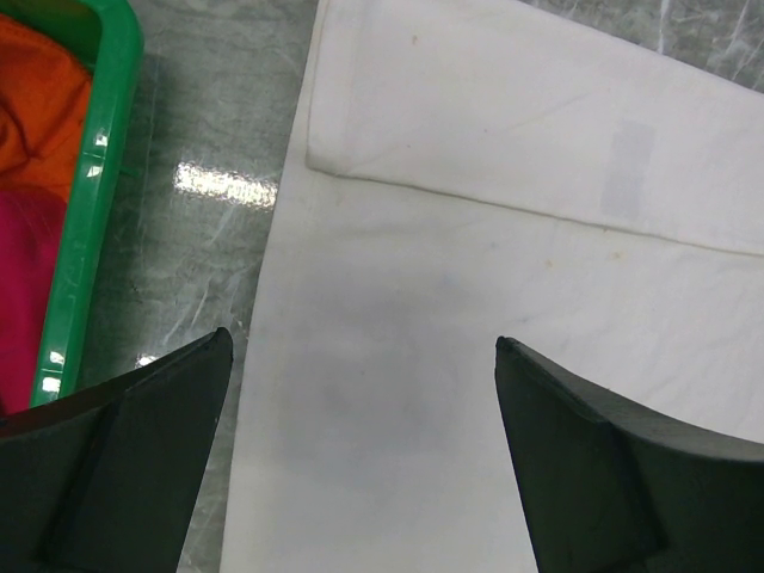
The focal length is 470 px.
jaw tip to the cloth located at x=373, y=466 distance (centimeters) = 15
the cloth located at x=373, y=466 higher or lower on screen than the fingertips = lower
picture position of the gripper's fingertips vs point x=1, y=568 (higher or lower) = higher
